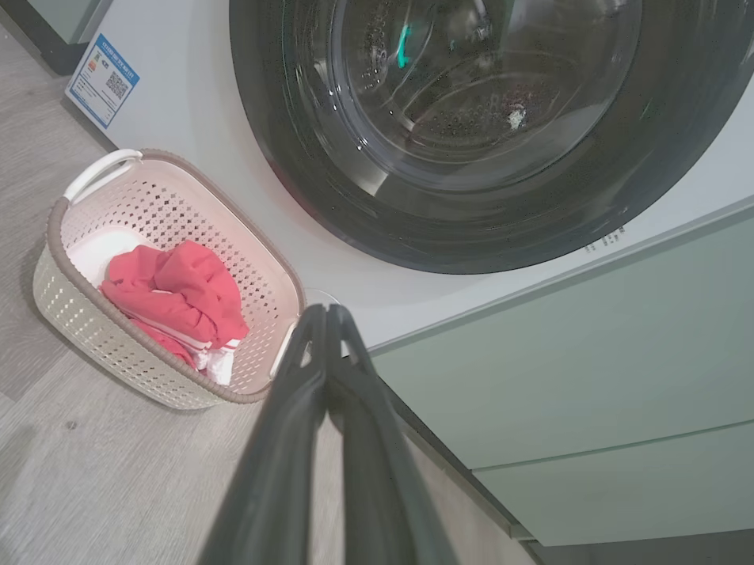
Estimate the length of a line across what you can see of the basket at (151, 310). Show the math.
Real size ≈ 26.2 cm
Opposite edges: (108, 369), (231, 206)
Apparent size = sqrt((231 - 108)^2 + (369 - 206)^2) = 204 px
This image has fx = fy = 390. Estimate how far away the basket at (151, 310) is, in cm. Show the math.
Distance from the camera = focal length * real size / apparent size = 390 * 26.2 / 204 = 50.1 cm
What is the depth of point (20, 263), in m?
0.451
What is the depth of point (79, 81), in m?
0.535
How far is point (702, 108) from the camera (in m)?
0.346
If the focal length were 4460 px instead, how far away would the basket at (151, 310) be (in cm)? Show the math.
Distance from the camera = focal length * real size / apparent size = 4460 * 26.2 / 204 = 572.8 cm
